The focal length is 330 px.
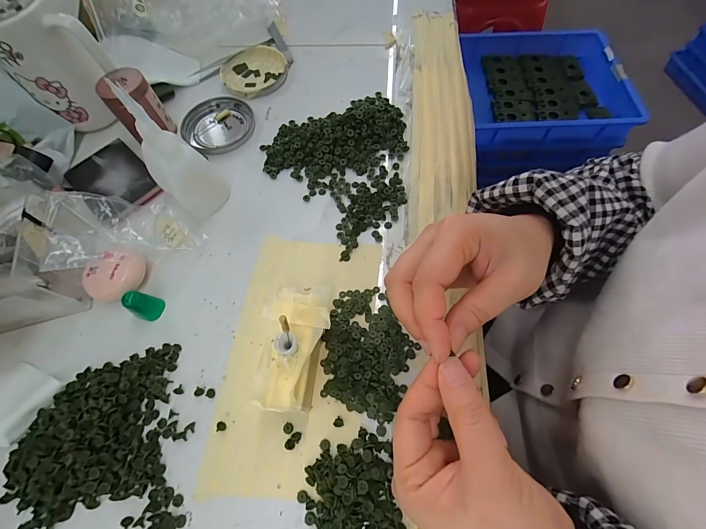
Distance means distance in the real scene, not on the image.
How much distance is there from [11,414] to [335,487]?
23.9 cm

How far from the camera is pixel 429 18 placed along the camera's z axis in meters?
0.433

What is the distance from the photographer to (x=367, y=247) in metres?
0.294

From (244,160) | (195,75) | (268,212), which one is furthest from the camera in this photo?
(195,75)

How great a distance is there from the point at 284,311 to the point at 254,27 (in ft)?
1.344

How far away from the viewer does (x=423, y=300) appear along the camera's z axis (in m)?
0.178

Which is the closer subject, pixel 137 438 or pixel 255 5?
pixel 137 438

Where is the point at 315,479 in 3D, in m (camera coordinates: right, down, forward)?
(-0.025, 0.142, 0.216)

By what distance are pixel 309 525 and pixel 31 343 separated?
270 millimetres

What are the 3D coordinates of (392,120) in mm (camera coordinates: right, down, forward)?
(42, -153, 346)

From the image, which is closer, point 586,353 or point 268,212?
point 586,353

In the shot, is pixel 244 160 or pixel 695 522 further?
pixel 244 160

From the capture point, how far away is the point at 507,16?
3.517 ft

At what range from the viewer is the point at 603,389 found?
210mm

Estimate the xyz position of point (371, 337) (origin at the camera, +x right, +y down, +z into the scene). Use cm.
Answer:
(1.5, 5.8, 25.7)

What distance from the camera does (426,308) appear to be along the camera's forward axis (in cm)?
17.6

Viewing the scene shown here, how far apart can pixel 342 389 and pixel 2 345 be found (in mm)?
290

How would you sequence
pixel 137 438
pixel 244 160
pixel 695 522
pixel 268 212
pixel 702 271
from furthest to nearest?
1. pixel 244 160
2. pixel 268 212
3. pixel 137 438
4. pixel 702 271
5. pixel 695 522

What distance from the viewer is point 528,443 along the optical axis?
0.292 meters

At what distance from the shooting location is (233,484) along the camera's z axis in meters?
0.222

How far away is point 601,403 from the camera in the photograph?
0.207 metres

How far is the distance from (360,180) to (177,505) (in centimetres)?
29.6

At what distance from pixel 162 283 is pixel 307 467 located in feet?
0.643
